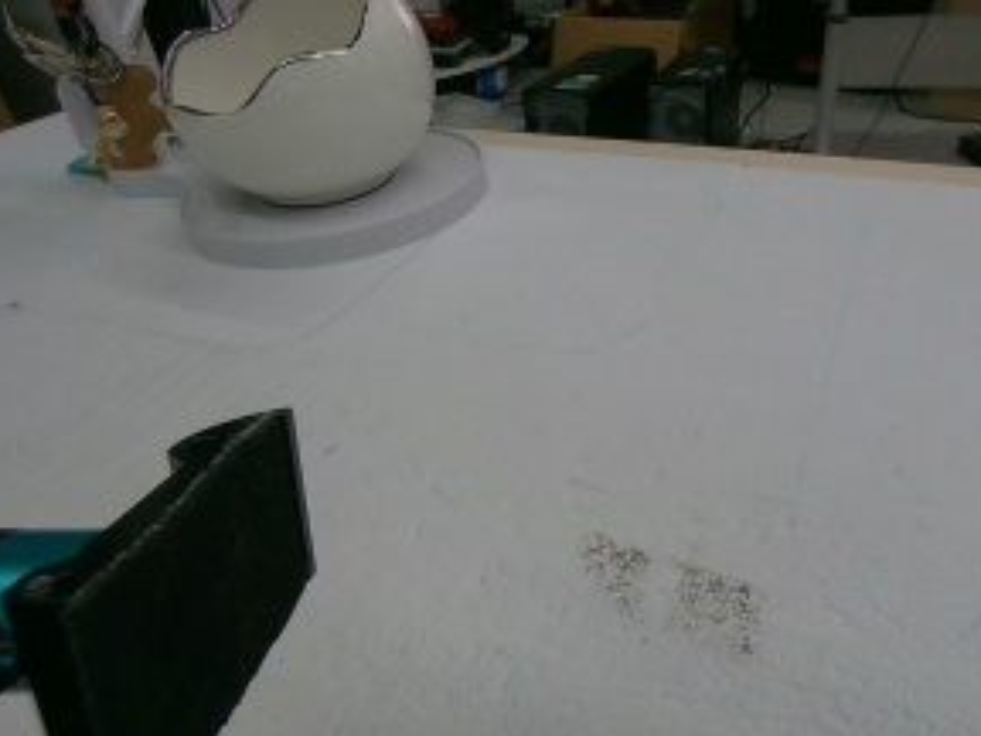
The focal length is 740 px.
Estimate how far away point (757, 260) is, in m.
0.331
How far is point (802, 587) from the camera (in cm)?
19.3
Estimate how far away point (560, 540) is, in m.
0.212
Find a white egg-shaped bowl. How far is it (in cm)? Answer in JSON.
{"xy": [298, 90], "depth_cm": 32.5}
